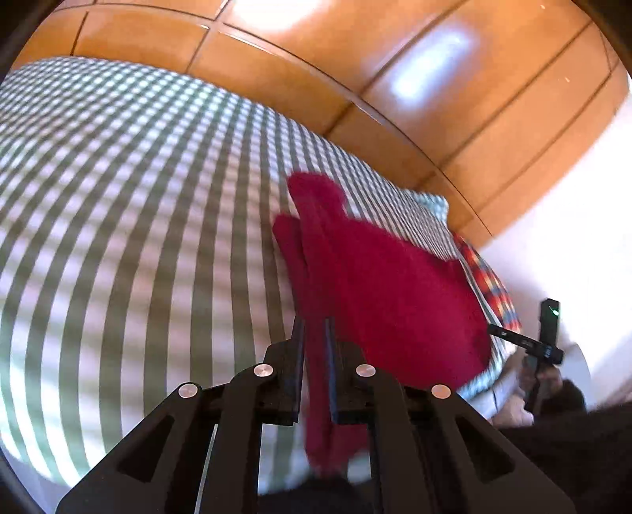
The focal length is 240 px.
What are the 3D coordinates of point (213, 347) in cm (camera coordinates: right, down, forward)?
(-6.5, 5.5, 14.1)

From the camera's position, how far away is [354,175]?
0.474m

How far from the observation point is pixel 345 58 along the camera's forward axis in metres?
0.403

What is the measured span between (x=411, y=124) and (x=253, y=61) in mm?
445

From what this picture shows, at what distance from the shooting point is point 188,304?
0.148 meters

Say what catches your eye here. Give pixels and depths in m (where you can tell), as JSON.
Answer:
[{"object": "dark red garment", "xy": [395, 292]}, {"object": "striped bed cover", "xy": [118, 197], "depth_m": 0.151}]

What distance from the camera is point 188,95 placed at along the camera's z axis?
0.299 m

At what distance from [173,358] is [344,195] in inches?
13.45

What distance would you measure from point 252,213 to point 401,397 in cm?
21.5

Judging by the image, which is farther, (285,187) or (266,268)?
(285,187)

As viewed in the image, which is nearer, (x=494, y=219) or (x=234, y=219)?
(x=234, y=219)

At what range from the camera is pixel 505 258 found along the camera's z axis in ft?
3.445

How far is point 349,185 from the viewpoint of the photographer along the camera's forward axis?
425 mm

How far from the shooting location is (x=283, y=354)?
0.284 ft

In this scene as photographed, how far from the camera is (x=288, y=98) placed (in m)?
0.470

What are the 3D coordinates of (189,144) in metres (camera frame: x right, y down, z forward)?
(-0.150, -0.142, 0.240)

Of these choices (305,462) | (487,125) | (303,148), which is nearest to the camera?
(305,462)

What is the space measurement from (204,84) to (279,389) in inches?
20.32
